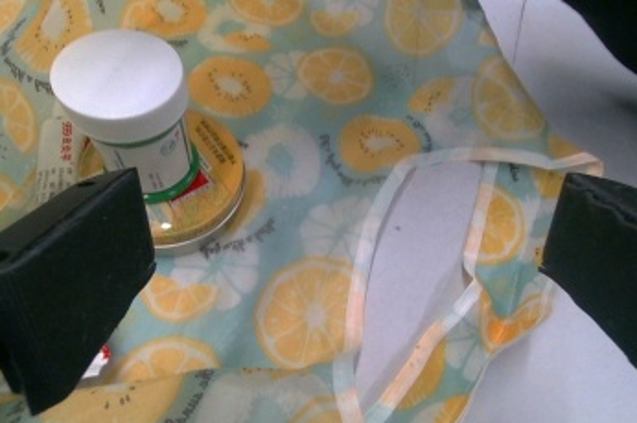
Prompt: Can you see whether the white lid @ [115, 76] or the fabric @ [359, 89] is farther from the camera?
Response: the fabric

Prompt: What's the minimum gripper opening that fits around the white lid @ [115, 76]? No need to be exact.
Response: 4 cm

